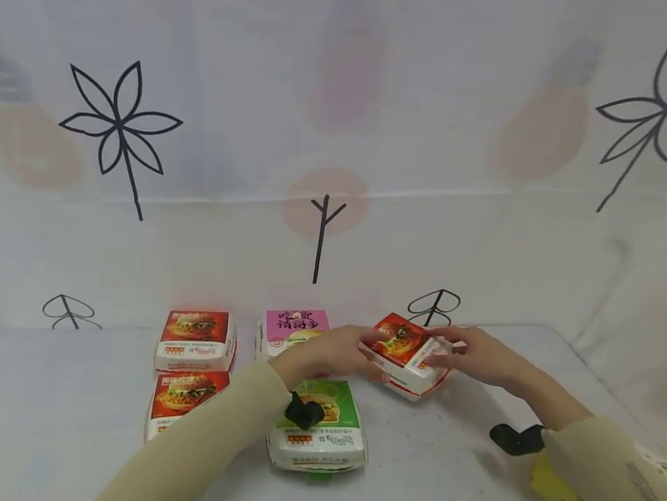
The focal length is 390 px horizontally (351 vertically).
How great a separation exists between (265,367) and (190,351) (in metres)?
0.192

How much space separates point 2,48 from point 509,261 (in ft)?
2.361

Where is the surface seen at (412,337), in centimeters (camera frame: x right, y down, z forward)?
(11.5, 14.5, 62.6)

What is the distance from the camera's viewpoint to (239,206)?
1.742ft

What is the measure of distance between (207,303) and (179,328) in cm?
6.6

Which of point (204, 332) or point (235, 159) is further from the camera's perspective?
point (204, 332)

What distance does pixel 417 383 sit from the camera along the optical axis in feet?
1.877

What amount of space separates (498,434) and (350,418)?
16.6 centimetres

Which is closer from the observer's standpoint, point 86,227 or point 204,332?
point 86,227

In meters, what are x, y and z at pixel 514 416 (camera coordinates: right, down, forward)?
(0.240, 0.252, 0.593)

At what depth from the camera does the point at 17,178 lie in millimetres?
435

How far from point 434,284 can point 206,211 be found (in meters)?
0.391

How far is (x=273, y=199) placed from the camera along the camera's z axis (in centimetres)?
53.5

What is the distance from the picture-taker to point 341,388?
0.527 m

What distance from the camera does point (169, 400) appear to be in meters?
0.467

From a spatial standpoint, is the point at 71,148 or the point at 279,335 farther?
the point at 279,335

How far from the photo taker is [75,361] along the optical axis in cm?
57.2

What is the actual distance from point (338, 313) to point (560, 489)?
0.354 metres

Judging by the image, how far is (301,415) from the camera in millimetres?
427

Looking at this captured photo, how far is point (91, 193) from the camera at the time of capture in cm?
47.6

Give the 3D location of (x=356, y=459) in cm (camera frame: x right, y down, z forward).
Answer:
(2.6, 27.1, 46.5)
